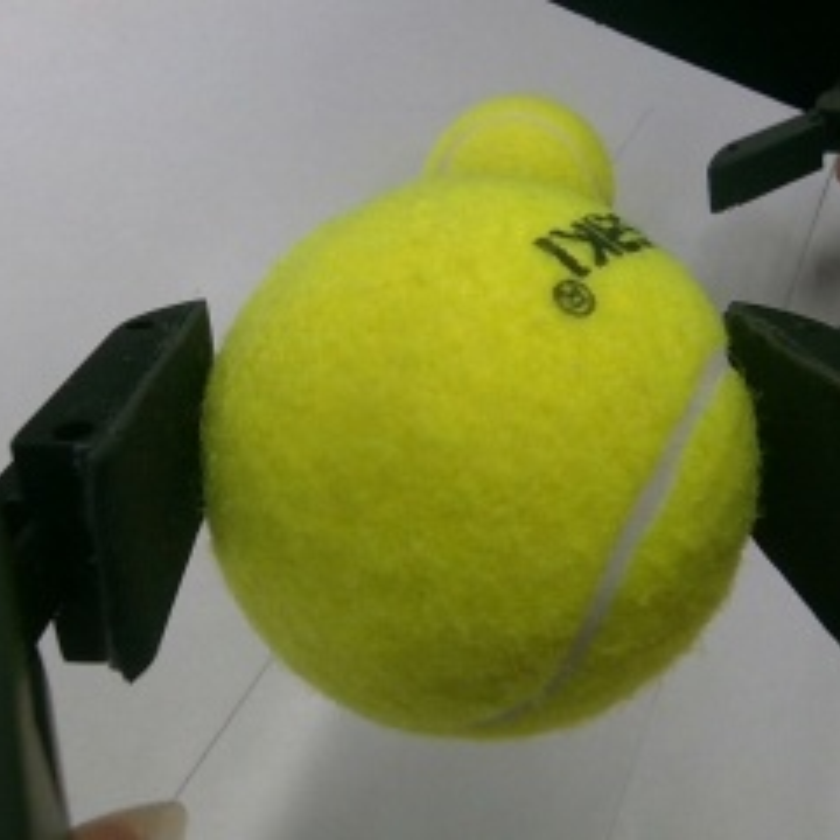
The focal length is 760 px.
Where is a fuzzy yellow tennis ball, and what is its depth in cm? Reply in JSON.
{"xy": [481, 432], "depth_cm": 7.6}
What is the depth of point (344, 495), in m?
0.080
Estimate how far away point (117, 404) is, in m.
0.081
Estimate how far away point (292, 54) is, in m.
0.357
